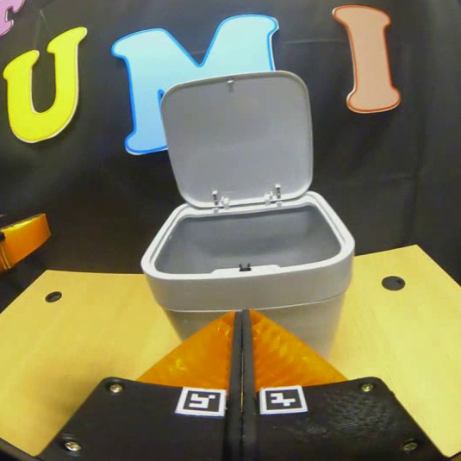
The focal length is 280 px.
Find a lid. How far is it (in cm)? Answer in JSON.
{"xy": [236, 118], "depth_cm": 32.4}
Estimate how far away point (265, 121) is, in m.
0.325
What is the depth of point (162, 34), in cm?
45.6
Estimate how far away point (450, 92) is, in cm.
46.3
